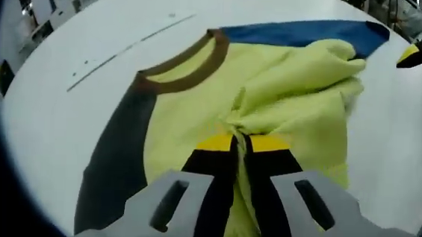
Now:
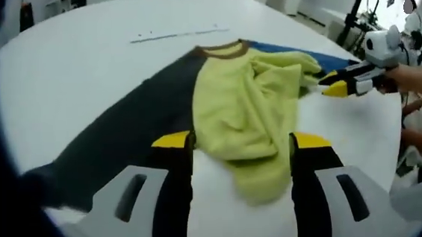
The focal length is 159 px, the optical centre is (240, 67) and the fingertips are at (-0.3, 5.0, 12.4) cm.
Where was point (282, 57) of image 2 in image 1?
[296, 60]
